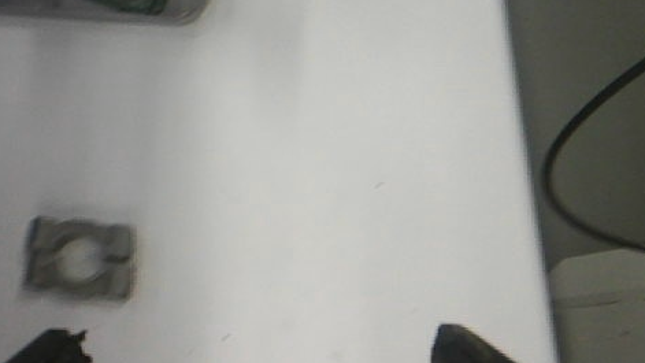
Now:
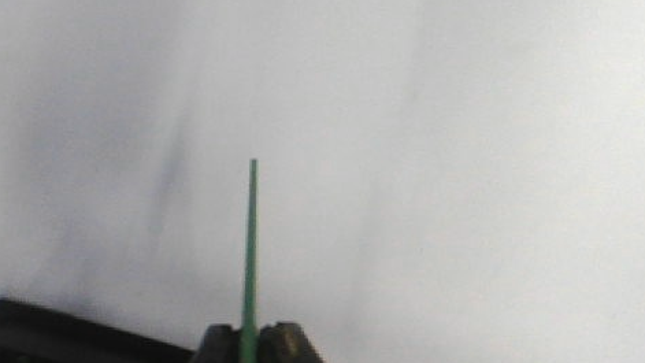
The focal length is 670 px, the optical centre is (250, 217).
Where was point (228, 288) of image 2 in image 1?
out of view
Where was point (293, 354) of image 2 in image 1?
on the gripper
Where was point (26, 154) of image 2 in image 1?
out of view
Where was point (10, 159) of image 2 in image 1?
out of view
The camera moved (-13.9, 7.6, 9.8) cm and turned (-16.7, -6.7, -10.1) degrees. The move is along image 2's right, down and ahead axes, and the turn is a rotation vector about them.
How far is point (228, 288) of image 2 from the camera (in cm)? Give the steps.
Same point in image 1: out of view, so can't triangulate
Depth by eye ≈ 24.7 cm
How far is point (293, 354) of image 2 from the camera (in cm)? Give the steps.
Same point in image 1: it moves with the camera, so can't triangulate
Depth by eye ≈ 10.8 cm
